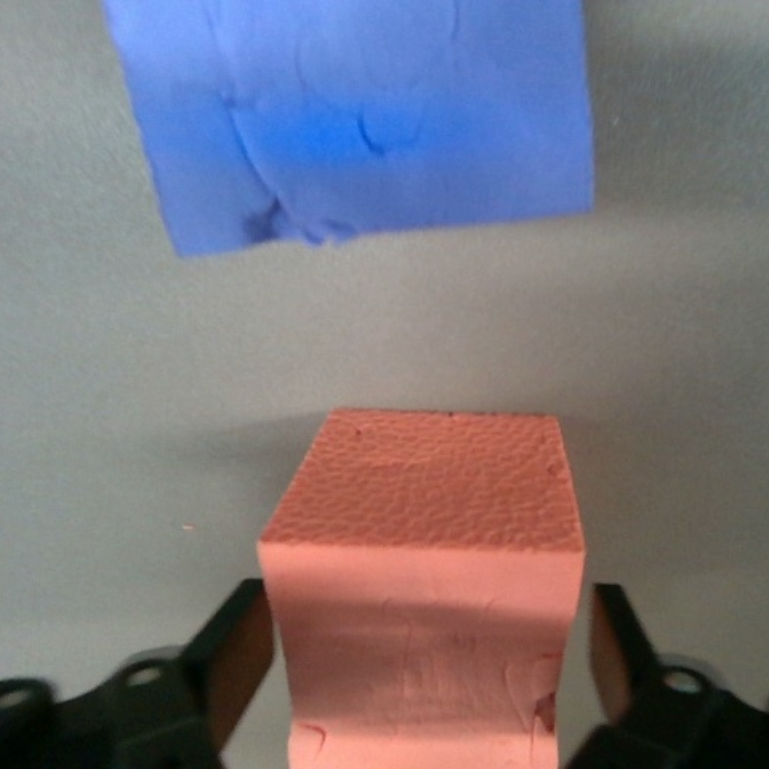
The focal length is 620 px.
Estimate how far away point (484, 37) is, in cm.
7.7
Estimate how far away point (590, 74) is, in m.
0.132
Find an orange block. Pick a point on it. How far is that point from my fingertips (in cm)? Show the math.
Where the fingertips would meet: at (432, 626), depth ~ 16.4 cm
Orange block: at (422, 543), depth ~ 11.1 cm
Forward = object depth - fingertip depth = 11.1 - 16.4 = -5.3 cm
Right of the fingertips ~ 0.2 cm
Down from the fingertips ~ -3.5 cm
Distance = sqrt(forward**2 + right**2 + down**2) = sqrt((-5.3)**2 + 0.2**2 + (-3.5)**2) = 6.4 cm
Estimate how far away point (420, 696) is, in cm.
12.4
